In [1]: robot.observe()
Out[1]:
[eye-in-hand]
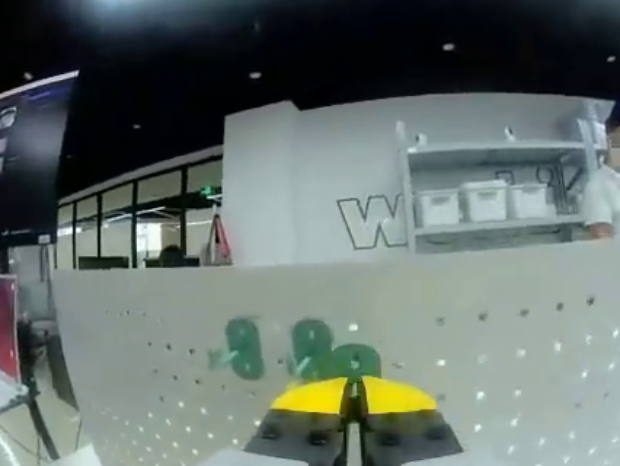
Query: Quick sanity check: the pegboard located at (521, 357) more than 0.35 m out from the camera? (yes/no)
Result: No.
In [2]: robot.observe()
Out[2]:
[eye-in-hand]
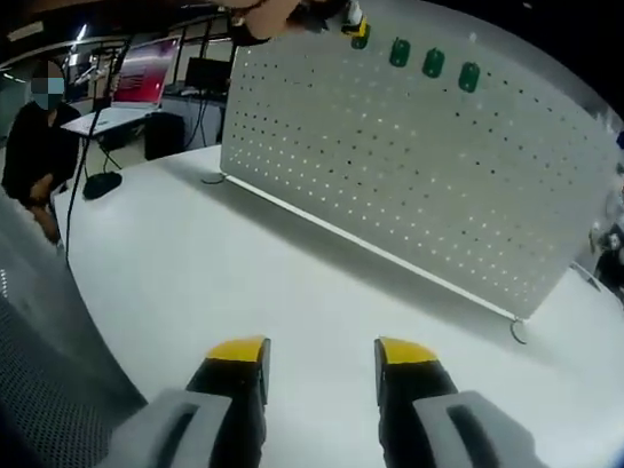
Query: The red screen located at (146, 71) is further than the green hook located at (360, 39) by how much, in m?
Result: Around 0.25 m.
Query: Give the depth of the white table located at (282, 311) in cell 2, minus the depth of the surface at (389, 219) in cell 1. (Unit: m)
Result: -2.35 m.
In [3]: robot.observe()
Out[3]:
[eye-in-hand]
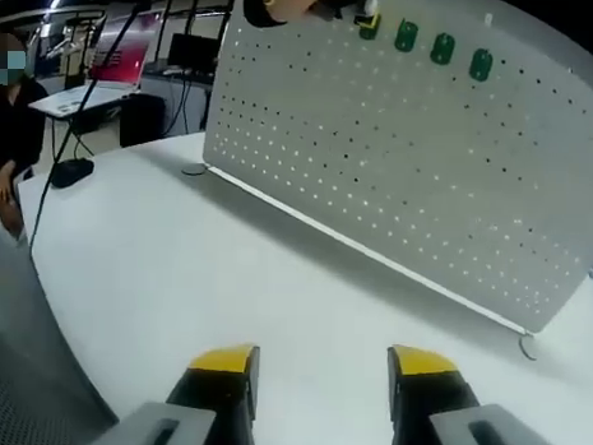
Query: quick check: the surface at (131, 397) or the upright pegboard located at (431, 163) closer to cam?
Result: The surface at (131, 397).
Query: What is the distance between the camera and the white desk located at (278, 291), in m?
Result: Around 0.30 m.
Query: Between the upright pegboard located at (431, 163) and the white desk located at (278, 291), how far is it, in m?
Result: Around 0.25 m.
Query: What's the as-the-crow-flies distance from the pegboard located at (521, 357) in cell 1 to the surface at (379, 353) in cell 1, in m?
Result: Around 0.09 m.
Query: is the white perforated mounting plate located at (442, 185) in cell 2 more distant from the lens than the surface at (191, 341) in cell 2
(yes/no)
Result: Yes.
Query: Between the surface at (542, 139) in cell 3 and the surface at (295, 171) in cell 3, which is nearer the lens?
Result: The surface at (542, 139) in cell 3.
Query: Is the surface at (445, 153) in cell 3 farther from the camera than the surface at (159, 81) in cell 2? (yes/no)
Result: No.
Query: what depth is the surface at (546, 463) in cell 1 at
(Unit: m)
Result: Around 0.12 m.
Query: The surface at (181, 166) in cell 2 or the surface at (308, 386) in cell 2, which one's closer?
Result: The surface at (308, 386) in cell 2.
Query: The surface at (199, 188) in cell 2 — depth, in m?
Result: Around 0.45 m.
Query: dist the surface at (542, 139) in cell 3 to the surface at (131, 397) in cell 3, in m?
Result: Around 0.50 m.
